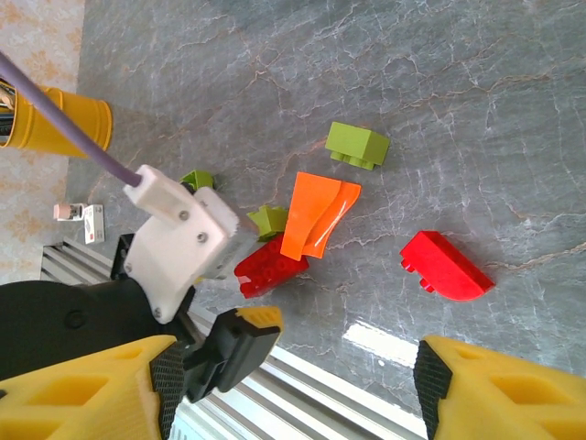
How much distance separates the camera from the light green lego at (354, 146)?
The light green lego at (354, 146) sits about 0.236m away.
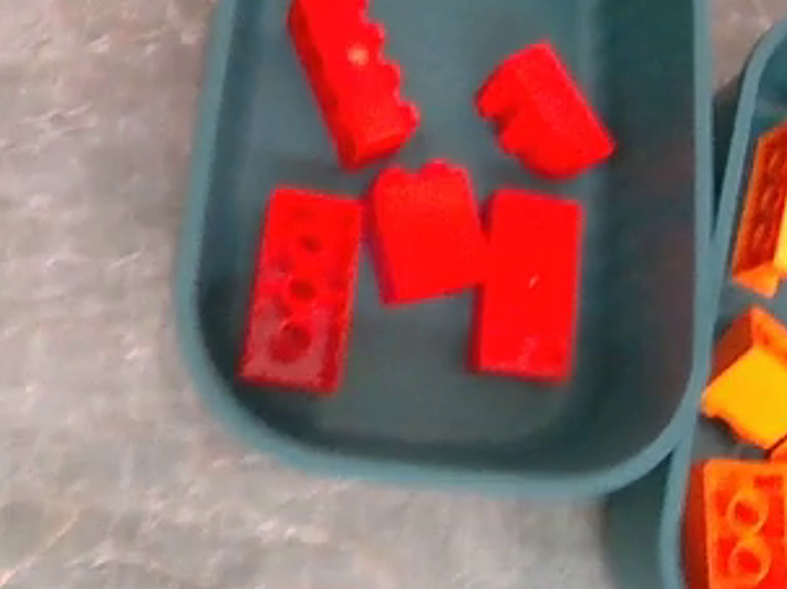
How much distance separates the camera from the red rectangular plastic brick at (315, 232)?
The red rectangular plastic brick at (315, 232) sits about 0.345m away.
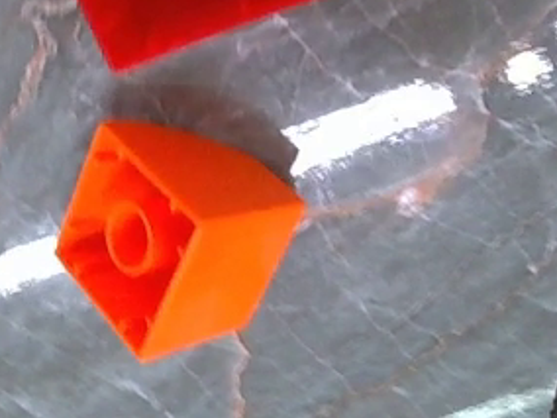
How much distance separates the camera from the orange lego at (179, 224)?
The orange lego at (179, 224) sits about 0.137m away.
